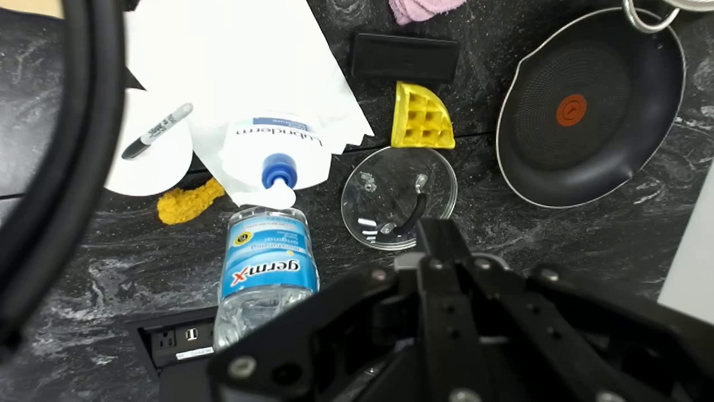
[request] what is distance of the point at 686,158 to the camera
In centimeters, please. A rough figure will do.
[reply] 67 cm
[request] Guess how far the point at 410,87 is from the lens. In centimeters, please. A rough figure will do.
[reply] 48 cm
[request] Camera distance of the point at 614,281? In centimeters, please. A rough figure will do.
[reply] 78 cm
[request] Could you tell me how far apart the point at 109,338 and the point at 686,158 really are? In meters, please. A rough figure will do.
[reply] 0.94 m
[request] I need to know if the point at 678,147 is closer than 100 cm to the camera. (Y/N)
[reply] Y
